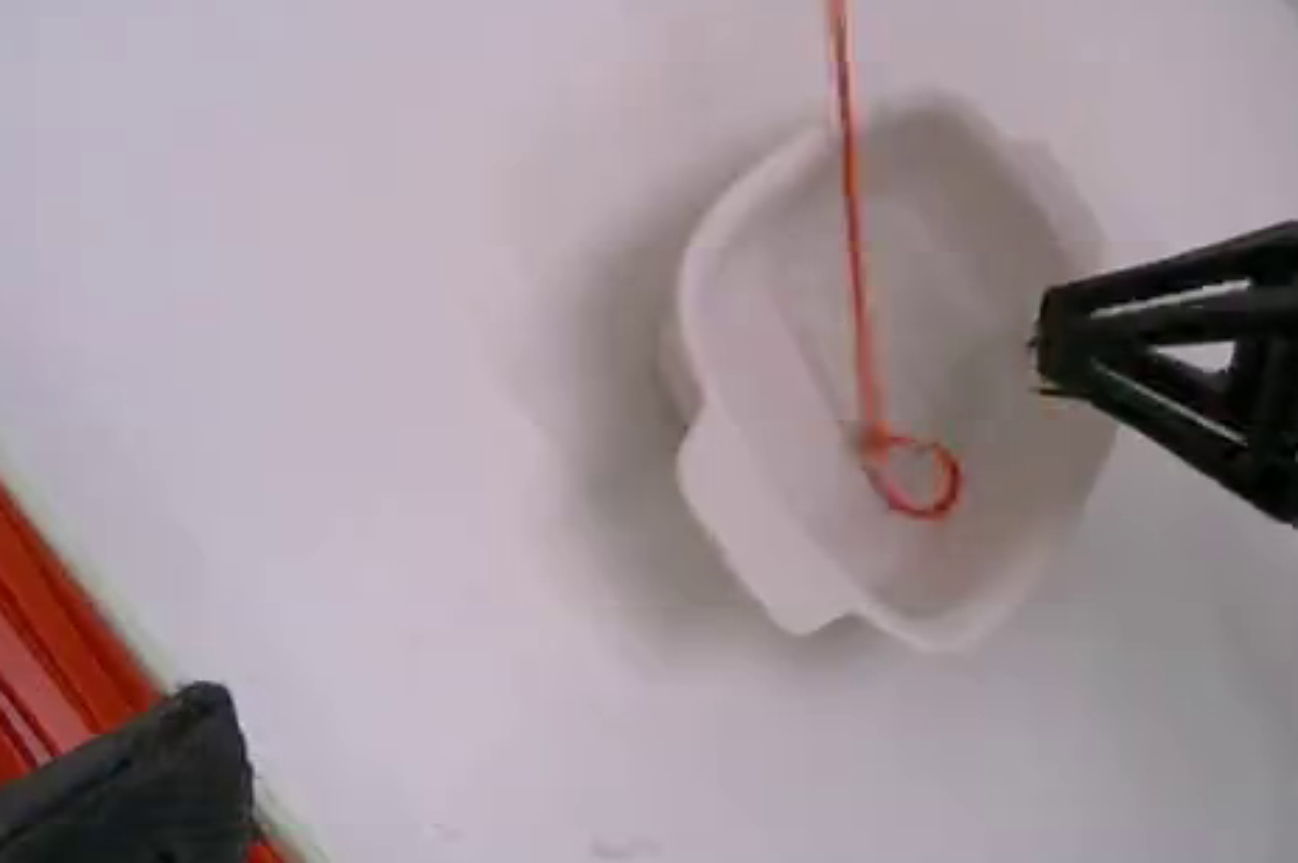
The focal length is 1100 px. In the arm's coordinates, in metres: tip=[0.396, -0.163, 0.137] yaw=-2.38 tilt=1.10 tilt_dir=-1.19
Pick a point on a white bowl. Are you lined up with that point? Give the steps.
White bowl: pixel (713, 472)
Where the gripper would land, going straight down: (290, 860)
Error right in the picture ≈ 0.074 m
Error up in the picture ≈ 0.087 m
Picture right, in the arm's axes = (cos(yaw), sin(yaw)) = (cos(-2.38), sin(-2.38)) = (-0.724, -0.690)
Picture up, in the arm's axes = (-sin(yaw), cos(yaw)) = (0.690, -0.724)
Move = error right * picture right + error up * picture up = 0.074 * (-0.724, -0.690) + 0.087 * (0.690, -0.724) = (0.006, -0.114) m
New position = tip + move = (0.396, -0.163) + (0.006, -0.114) = (0.402, -0.277) m
Distance to move = sqrt(0.006^2 + (-0.114)^2) = 0.114 m
Lined up (within 0.02 m)? 0.114 >= 0.02, so no
